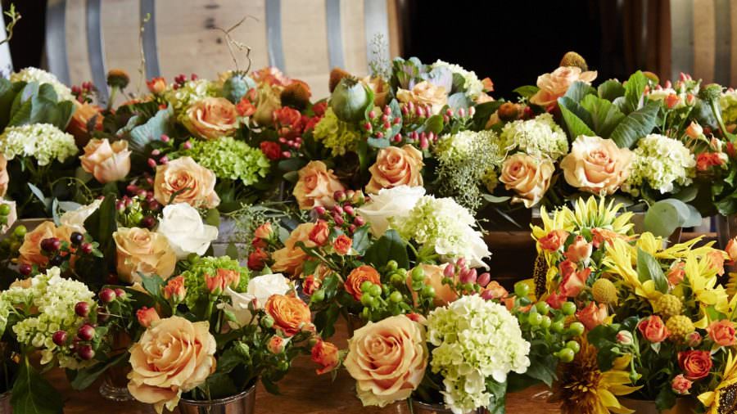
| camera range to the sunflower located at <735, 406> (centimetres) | 129.8 |
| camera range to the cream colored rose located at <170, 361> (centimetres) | 128.5 |
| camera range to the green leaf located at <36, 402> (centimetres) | 137.8 |
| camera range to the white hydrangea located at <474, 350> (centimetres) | 123.2 |
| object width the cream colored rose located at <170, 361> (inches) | 4.1 |
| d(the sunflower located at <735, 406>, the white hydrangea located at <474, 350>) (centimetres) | 27.9 |
